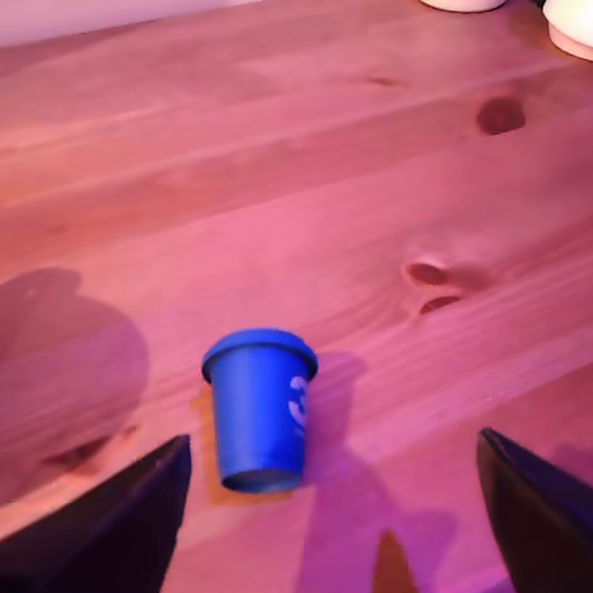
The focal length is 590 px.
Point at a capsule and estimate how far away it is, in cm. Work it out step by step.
Pixel: (259, 409)
Edges: (259, 329), (259, 492)
Size in pixels = 492 − 329 = 163 px
Real size ≈ 4.9 cm
Distance = focal length × real size ÷ size in pixels = 590 × 4.9 ÷ 163 = 17.7 cm
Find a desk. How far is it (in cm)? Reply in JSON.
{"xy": [564, 236], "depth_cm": 26.4}
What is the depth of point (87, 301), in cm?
23.5
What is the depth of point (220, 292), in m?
0.239
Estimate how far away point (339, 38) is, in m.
0.403
